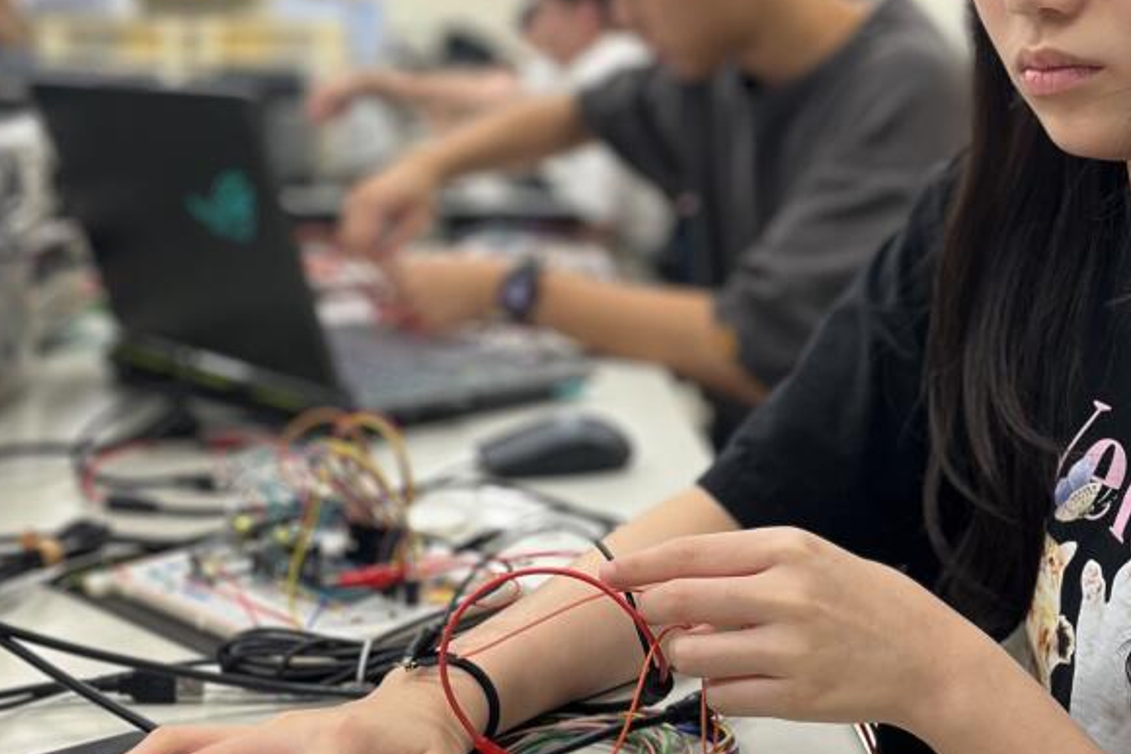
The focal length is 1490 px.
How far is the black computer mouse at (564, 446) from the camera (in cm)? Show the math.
Opposite edges: (475, 452), (631, 439)
Actual span ≈ 13.1 cm
Span in pixels = √((631 - 475)² + (452 - 439)²) = 157 px
Depth = focal length × actual span / span in pixels = 1490 × 13.1 / 157 = 124.3 cm
